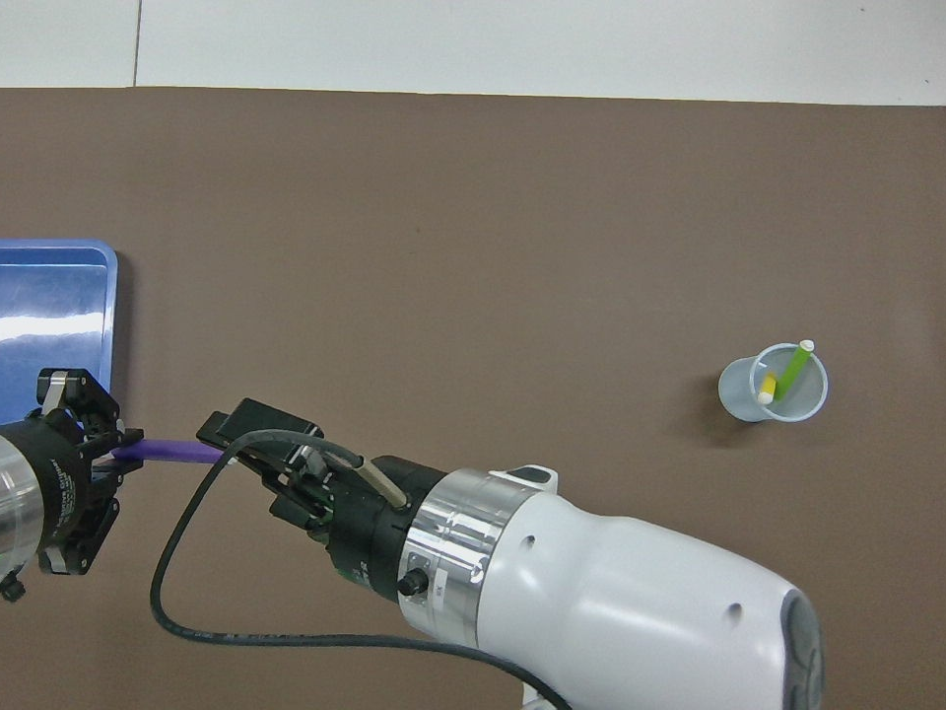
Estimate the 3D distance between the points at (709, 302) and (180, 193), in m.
0.721
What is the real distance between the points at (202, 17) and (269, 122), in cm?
18.3
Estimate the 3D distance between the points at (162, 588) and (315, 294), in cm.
41.4
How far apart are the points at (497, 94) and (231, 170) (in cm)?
38.1
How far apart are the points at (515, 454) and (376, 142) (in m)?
0.461
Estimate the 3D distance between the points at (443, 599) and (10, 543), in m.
0.200
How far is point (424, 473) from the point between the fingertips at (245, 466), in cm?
16.0
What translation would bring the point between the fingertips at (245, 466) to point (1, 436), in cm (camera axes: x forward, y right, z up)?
-12.7, -9.3, 3.7
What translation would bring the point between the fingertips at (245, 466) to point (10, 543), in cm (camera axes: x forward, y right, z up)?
-16.6, -6.5, -0.7
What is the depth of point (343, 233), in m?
0.905
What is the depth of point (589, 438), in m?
0.867
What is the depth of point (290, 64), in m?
0.936
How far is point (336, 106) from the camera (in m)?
0.930
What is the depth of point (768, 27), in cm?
95.6
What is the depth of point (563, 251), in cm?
90.3
